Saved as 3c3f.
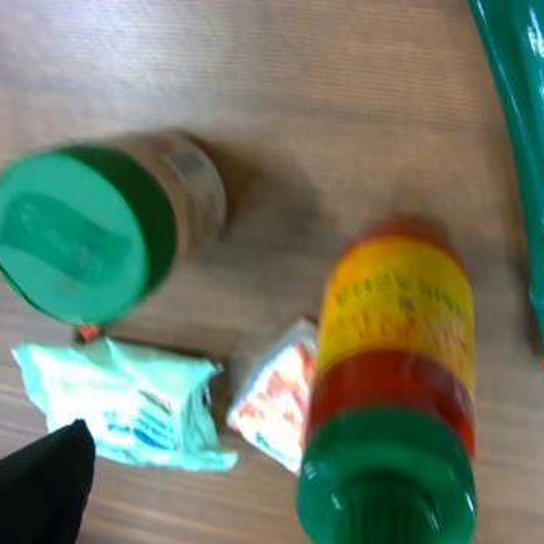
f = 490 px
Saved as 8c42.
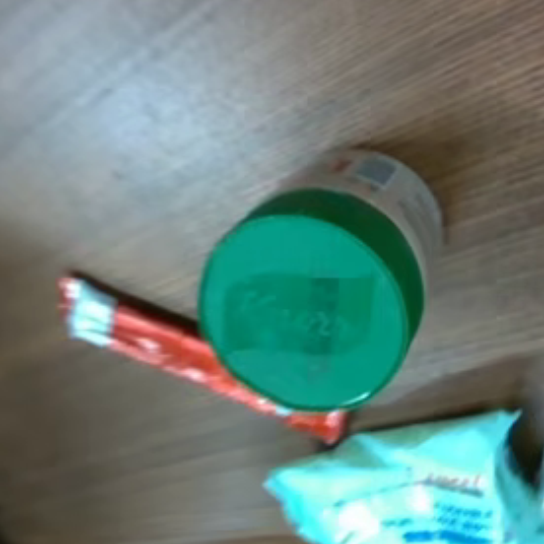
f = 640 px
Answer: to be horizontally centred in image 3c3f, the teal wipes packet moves right.
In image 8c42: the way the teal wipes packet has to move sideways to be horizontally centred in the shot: left.
